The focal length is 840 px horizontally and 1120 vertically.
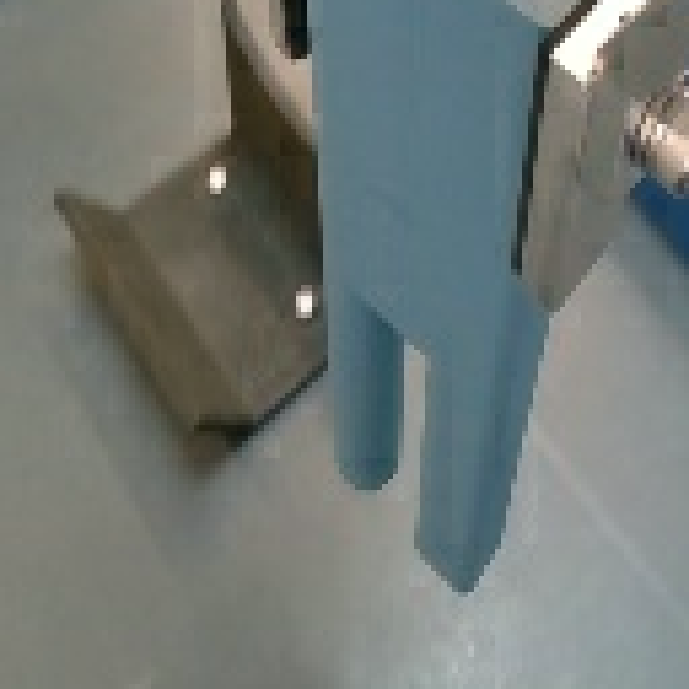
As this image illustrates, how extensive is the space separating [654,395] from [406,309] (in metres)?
0.28

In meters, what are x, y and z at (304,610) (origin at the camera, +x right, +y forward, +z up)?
(-0.016, 0.359, -0.084)

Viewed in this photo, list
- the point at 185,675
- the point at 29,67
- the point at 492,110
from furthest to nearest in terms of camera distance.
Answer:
the point at 29,67 → the point at 185,675 → the point at 492,110

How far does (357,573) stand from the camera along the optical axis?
14.38 inches

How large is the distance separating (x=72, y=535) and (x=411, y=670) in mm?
152

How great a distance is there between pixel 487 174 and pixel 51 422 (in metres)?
0.31

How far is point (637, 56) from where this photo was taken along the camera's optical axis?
10.0 centimetres

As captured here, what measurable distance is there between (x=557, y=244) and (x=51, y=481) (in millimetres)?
313

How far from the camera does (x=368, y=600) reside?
36.1cm

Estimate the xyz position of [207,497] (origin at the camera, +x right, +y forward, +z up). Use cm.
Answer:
(-6.0, 38.0, -5.1)

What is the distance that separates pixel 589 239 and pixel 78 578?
11.70 inches

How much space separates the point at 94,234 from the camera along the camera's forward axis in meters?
0.40

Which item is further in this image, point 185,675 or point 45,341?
point 45,341

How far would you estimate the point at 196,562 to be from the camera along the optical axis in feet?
1.21

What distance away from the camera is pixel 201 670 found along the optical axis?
349mm

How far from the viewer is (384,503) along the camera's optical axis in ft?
1.24

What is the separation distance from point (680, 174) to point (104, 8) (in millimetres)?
473

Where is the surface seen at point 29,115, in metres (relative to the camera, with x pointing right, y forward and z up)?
(-0.176, 0.476, 0.097)

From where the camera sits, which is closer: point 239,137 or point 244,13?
point 239,137

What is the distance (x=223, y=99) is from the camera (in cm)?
48.1

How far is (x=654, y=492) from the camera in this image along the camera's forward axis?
0.38m

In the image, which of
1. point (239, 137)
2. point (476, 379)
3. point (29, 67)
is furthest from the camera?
point (29, 67)

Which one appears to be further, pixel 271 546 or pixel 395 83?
pixel 271 546
